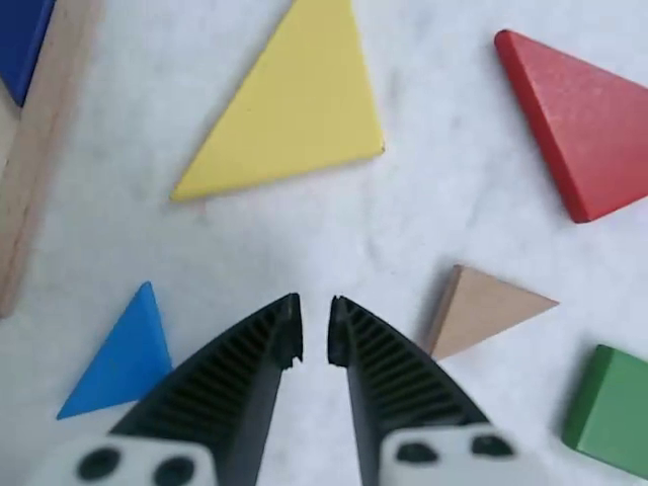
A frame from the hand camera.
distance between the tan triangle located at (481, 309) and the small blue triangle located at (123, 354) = 11.4 centimeters.
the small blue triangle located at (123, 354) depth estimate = 14.5 centimeters.
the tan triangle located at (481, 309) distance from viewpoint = 14.5 centimeters.
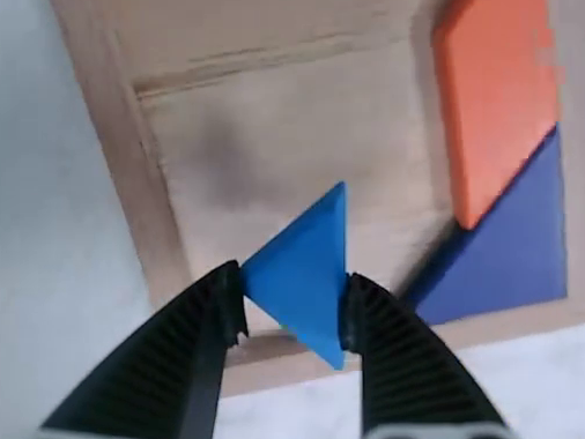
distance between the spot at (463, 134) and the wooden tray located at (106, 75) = 8.7 centimeters.
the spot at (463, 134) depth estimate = 12.8 centimeters.
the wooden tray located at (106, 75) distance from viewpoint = 12.5 centimeters.
